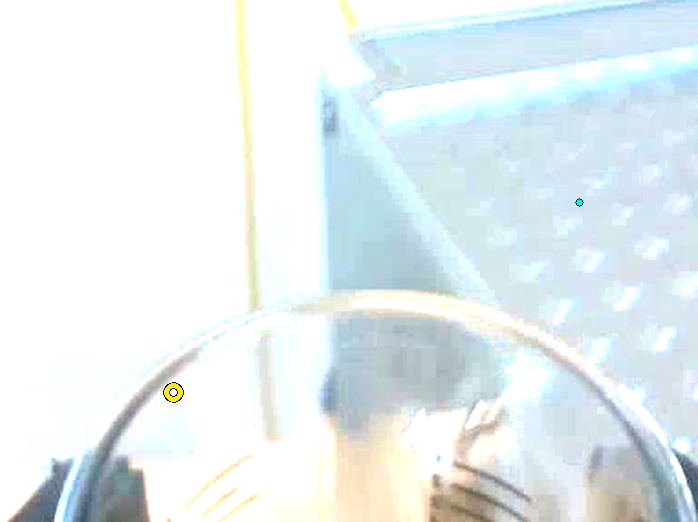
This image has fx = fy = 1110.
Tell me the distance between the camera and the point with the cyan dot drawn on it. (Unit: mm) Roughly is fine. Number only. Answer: 329
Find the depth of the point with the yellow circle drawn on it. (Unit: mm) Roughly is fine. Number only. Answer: 104
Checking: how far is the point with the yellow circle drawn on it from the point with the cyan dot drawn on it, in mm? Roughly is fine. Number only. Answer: 242
